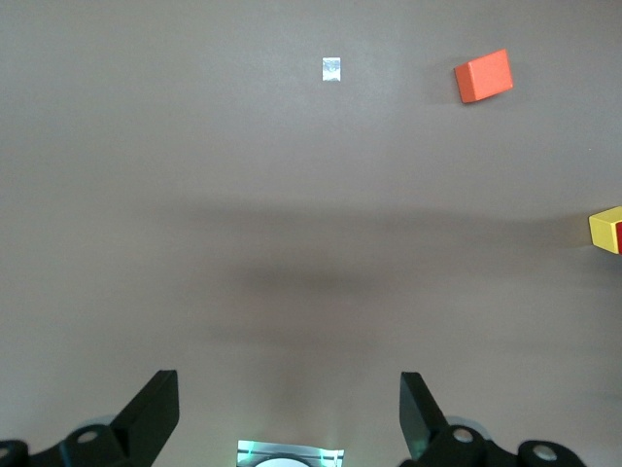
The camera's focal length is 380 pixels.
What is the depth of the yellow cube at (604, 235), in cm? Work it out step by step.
Real size ≈ 5.8 cm
Endpoints: (604, 210), (604, 249)
Size in pixels = 249 - 210 = 39 px
Distance = focal length * real size / size in pixels = 380 * 5.8 / 39 = 56.5 cm
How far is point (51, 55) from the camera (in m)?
0.513
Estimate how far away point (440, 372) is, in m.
0.642
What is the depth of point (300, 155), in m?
0.548
